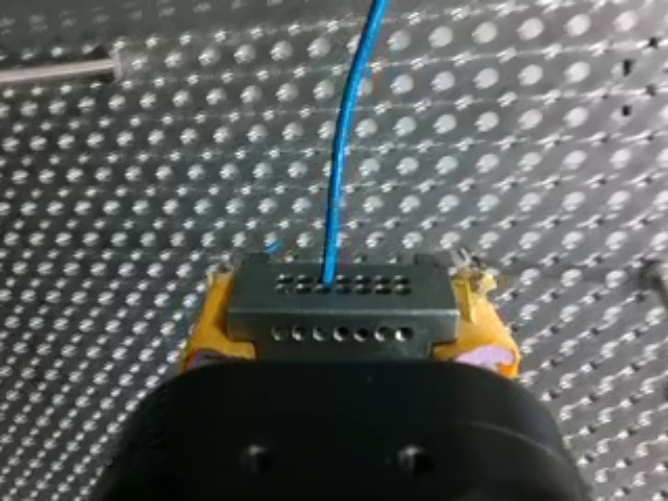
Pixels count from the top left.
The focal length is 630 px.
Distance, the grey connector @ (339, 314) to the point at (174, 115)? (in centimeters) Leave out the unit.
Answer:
26.4
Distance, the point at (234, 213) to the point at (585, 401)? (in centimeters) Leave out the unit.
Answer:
21.9
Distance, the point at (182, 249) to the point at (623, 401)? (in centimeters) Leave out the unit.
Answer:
26.1
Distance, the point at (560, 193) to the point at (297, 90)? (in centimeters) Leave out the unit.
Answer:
14.1
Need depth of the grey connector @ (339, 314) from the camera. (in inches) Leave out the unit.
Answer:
4.5
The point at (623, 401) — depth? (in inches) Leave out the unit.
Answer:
13.1
